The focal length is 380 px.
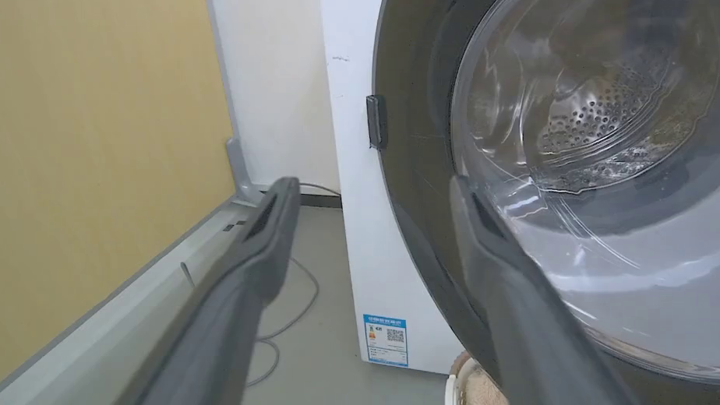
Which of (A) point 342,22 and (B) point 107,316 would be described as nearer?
(A) point 342,22

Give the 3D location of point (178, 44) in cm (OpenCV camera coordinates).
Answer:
(-43.8, -38.0, 90.6)

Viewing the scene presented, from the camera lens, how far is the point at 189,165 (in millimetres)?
1011

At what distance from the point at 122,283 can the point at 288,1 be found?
30.13 inches

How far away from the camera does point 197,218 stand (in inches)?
42.10

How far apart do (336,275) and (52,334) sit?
21.82 inches

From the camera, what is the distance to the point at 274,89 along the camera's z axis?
1.080 metres

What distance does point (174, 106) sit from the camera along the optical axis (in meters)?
0.929

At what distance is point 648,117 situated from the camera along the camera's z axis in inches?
15.55

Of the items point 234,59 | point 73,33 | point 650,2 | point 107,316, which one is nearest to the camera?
point 650,2

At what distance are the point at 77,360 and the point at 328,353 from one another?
499 mm

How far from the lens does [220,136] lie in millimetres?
1104

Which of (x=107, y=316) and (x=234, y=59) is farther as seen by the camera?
(x=234, y=59)

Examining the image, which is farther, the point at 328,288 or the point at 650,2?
the point at 328,288

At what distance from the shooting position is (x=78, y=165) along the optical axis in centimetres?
73.4

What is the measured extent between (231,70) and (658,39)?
1.017 meters

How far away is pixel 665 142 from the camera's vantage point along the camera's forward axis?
402 mm

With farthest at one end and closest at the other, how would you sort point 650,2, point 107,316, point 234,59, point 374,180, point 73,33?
point 234,59, point 107,316, point 73,33, point 374,180, point 650,2

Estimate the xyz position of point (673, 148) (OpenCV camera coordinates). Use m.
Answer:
(0.354, -0.060, 0.401)

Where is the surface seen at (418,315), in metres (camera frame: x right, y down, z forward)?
(0.089, 0.169, 0.593)

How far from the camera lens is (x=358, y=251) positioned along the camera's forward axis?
56.1 cm

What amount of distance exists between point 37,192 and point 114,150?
0.536 feet

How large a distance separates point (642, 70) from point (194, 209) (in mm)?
1018
